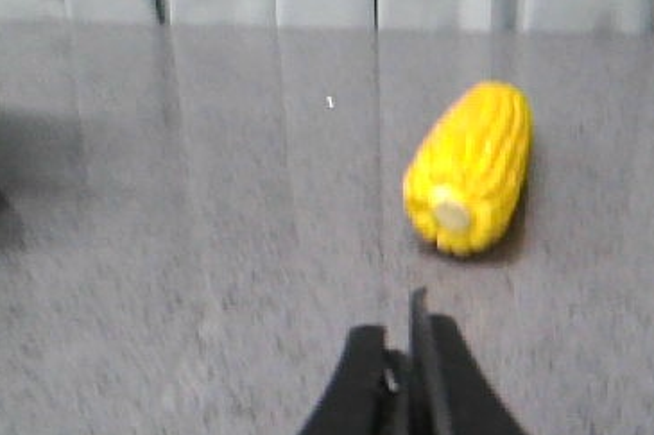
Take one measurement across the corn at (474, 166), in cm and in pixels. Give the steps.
Physical span ≈ 5.2 cm
Edge pixels: (420, 145), (522, 185)
Apparent span = √((522 - 420)² + (185 - 145)²) = 110 px
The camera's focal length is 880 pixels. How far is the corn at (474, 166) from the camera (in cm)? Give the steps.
Depth = focal length × physical span / apparent span = 880 × 5.2 / 110 = 41.6 cm
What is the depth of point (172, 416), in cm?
30.4
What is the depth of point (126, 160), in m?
0.516
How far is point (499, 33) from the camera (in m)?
0.776
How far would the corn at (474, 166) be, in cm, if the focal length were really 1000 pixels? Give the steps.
Depth = focal length × physical span / apparent span = 1000 × 5.2 / 110 = 47.3 cm
